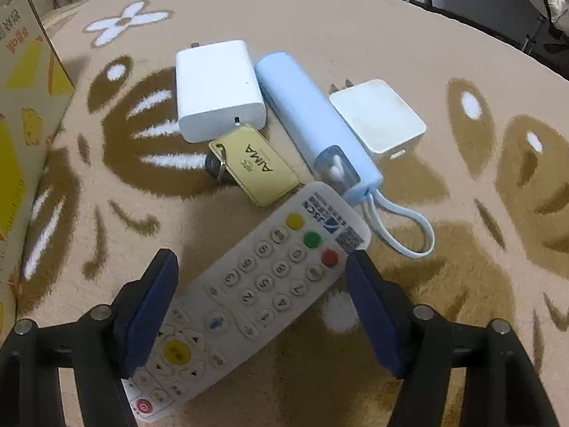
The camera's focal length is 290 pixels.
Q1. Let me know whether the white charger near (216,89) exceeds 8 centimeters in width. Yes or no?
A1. no

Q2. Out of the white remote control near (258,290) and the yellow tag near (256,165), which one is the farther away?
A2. It would be the yellow tag.

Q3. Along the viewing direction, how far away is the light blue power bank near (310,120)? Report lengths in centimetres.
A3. Estimated at 15.1 centimeters.

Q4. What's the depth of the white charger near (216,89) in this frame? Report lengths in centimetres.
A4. About 16.1 centimeters from the camera.

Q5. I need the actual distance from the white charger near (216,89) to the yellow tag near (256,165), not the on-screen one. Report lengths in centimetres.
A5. Roughly 5.0 centimeters.

